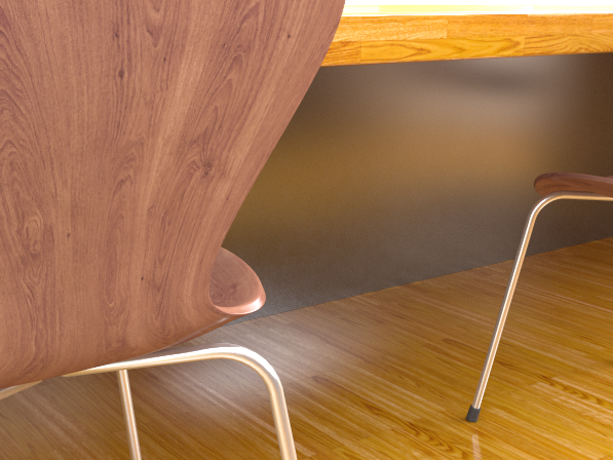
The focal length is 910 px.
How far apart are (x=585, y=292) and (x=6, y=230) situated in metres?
1.72

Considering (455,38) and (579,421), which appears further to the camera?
(579,421)

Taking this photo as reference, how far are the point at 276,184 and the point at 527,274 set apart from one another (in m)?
0.72

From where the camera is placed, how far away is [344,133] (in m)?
1.88

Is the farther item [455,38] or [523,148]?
[523,148]

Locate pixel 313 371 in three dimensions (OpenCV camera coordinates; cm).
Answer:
(1, 25, 158)

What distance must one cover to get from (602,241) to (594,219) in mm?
68

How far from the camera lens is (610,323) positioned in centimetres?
185

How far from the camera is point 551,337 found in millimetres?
1772

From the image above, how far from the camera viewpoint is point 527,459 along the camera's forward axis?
4.23ft

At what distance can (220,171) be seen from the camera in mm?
619

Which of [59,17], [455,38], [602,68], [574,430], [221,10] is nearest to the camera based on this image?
[59,17]

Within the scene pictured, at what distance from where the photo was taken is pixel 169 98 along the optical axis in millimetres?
567

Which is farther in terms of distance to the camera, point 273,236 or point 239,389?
point 273,236

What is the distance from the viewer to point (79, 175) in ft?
1.79

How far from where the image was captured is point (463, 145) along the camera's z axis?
6.91ft

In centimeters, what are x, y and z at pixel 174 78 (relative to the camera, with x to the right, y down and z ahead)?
(-8, -9, 56)

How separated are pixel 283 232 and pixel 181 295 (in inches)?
47.2

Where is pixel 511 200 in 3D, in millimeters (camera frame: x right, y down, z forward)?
(496, -69, 2252)

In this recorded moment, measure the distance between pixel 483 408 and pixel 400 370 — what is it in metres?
0.19

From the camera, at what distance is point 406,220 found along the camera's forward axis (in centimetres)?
204

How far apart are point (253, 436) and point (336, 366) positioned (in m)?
0.31

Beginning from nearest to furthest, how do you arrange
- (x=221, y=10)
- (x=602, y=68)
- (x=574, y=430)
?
(x=221, y=10) → (x=574, y=430) → (x=602, y=68)
